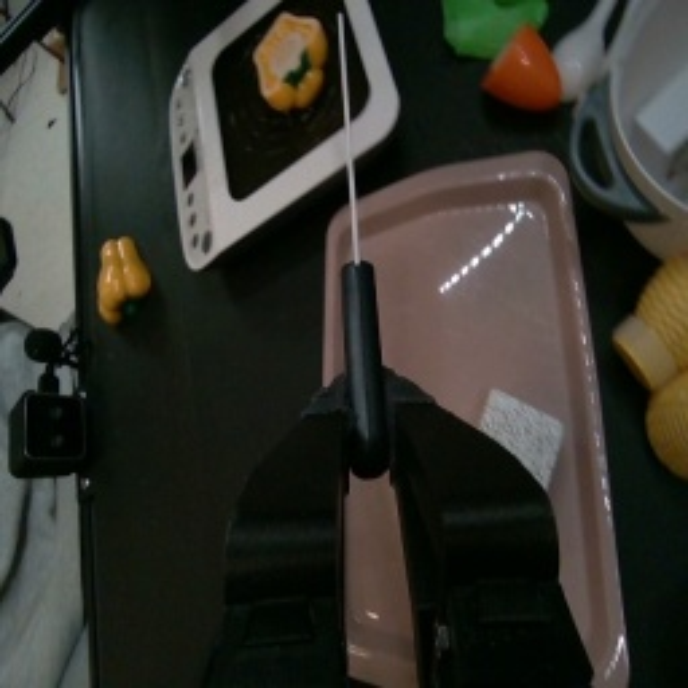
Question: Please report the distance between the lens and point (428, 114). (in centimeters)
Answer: About 28.8 cm

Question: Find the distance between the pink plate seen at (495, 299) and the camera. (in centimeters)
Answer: About 24.4 cm

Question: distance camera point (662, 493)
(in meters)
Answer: About 0.195 m

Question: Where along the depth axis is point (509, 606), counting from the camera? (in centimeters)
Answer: About 6.9 cm

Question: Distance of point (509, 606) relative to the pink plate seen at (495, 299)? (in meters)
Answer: About 0.191 m

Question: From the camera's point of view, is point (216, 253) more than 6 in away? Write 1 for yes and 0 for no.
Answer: 1

